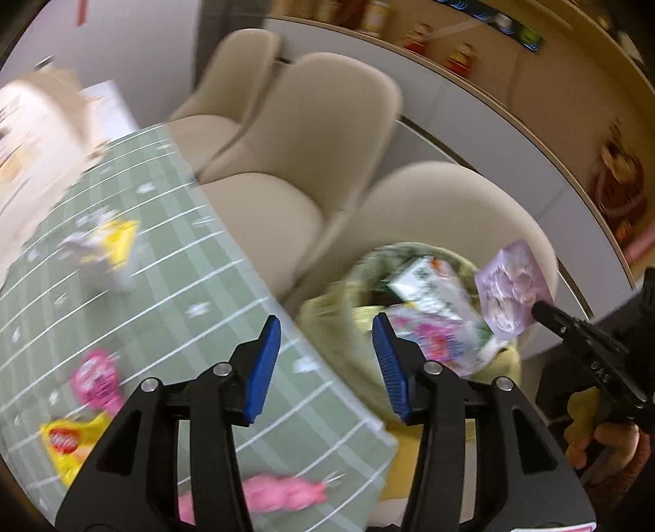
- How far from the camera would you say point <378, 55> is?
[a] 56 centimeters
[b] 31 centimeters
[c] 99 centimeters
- a
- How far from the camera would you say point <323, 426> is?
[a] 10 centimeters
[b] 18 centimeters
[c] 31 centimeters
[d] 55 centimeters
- b
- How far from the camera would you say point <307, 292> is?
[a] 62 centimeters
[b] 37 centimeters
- b
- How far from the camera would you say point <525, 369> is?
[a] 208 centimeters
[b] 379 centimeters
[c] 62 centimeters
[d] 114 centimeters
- d
